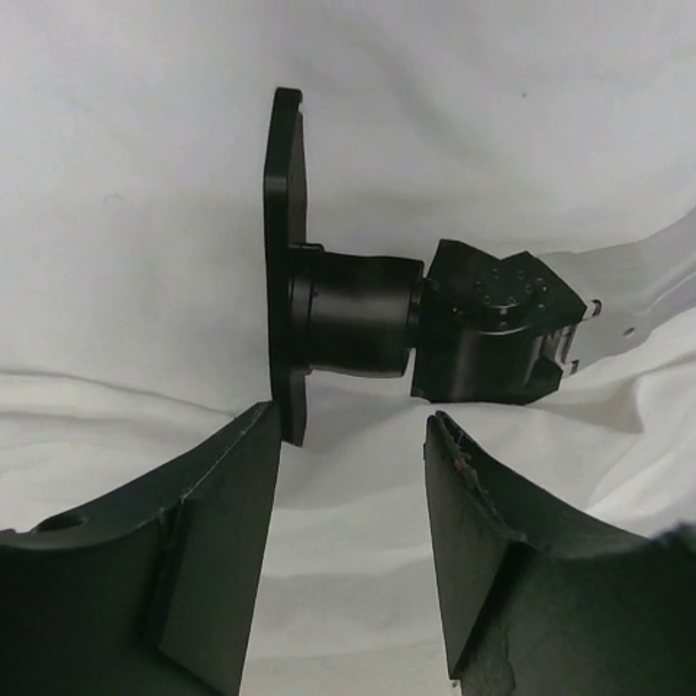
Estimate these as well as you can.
the cloth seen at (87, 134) side relative to gripper (left/right): left
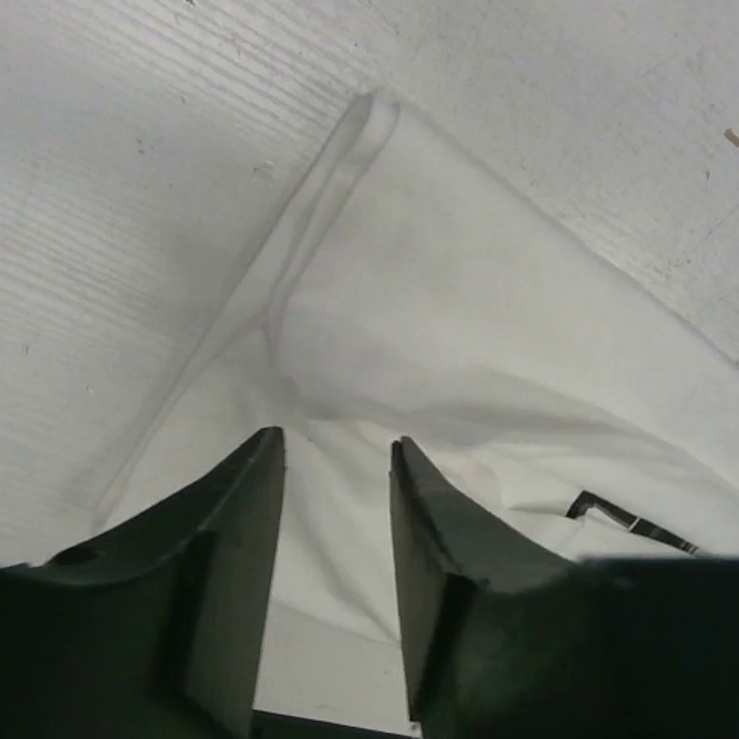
the white cloth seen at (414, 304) side relative to gripper (left/right): right
